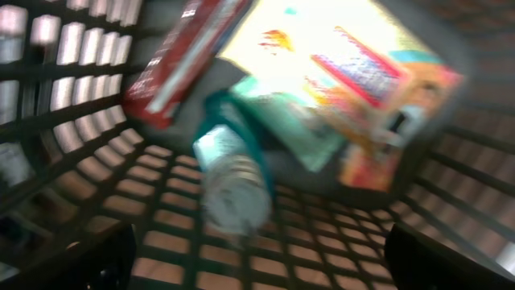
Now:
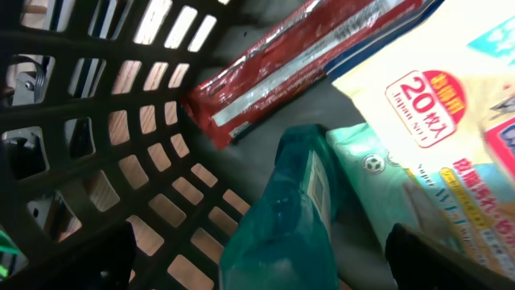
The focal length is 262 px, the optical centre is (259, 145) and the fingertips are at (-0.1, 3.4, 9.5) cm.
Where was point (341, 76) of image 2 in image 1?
[226, 49]
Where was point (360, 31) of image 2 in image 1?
[224, 20]
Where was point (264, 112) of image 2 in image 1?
[185, 91]
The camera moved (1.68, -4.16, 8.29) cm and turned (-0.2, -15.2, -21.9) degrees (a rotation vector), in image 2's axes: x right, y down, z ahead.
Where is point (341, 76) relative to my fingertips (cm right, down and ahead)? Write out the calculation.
Same point in image 1: (226, 49)
Lens distortion: small
With the camera's turn undone = (226, 49) rotated by (0.2, 15.2, 21.9) degrees = (334, 54)
Parallax in y = 54 - 76 = -22 px
Pixels from centre = 54 - 145 = -91 px
Depth = (focal length × move down - pixels from centre × move ahead) / parallax = (262 × (-4.16) - (-91) × 8.29) / (-22) = (-1089.92 - (-754.39)) / (-22) = -335.53 / (-22) = 15.3 cm
Right of the camera = (x - centre x) × depth / focal length = (341 - 259) × 15.3 / 262 = 4.8 cm
Down from the camera = (y - centre y) × depth / focal length = (76 - 145) × 15.3 / 262 = -4.0 cm
Offset = (right, down, depth) - fingertips = (4.8, -4.0, 15.3) - (-0.1, 3.4, 9.5) = (4.9, -7.4, 5.8) cm
Between the fingers? no
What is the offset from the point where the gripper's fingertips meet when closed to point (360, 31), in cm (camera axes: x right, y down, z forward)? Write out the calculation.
Same point in image 1: (224, 20)
Lens distortion: small
With the camera's turn undone = (224, 20) rotated by (0.2, 15.2, 21.9) degrees = (343, 25)
Parallax in x = 343 - 360 = -17 px
Pixels from centre = 343 - 259 = 84 px
Depth = (focal length × move right - pixels from centre × move ahead) / parallax = (262 × 1.68 - 84 × 8.29) / (-17) = (440.16 - 696.36) / (-17) = -256.2 / (-17) = 15.1 cm
Right of the camera = (x - centre x) × depth / focal length = (360 - 259) × 15.1 / 262 = 5.8 cm
Down from the camera = (y - centre y) × depth / focal length = (31 - 145) × 15.1 / 262 = -6.6 cm
Offset = (right, down, depth) - fingertips = (5.8, -6.6, 15.1) - (-0.1, 3.4, 9.5) = (5.9, -10.0, 5.6) cm
Between the fingers? no
